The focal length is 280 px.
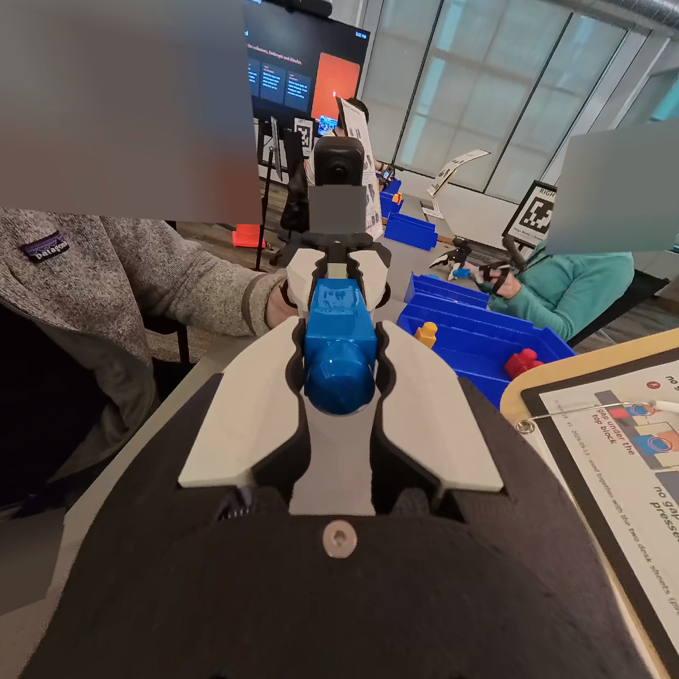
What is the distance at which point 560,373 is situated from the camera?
0.244m

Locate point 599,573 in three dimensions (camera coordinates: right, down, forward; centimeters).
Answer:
(4.6, 4.1, 5.0)

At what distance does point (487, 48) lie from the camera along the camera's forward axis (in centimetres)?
367.8

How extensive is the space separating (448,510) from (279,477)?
0.040 metres

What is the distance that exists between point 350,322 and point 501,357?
592mm

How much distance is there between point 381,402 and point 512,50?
18.396 ft

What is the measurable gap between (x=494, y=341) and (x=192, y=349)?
1.429 metres

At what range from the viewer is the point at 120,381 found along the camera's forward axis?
0.350m

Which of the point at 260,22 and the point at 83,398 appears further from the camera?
the point at 260,22

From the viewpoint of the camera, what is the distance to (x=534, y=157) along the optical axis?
4227 mm

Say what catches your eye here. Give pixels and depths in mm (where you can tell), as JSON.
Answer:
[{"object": "grey table", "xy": [179, 392], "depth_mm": 363}, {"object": "round stud", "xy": [338, 382], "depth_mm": 107}, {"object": "blue bin", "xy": [477, 345], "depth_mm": 596}, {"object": "orange block", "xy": [426, 333]}]

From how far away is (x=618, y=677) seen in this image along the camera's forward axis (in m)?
0.040

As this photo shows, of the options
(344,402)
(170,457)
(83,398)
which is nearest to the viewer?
(170,457)

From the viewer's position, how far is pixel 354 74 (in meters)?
3.007

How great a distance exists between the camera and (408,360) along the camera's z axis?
10.1cm

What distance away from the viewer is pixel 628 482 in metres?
0.167

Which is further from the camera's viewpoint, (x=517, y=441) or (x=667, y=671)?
(x=667, y=671)

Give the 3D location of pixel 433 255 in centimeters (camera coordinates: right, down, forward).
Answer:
(50.2, -45.1, 152.9)
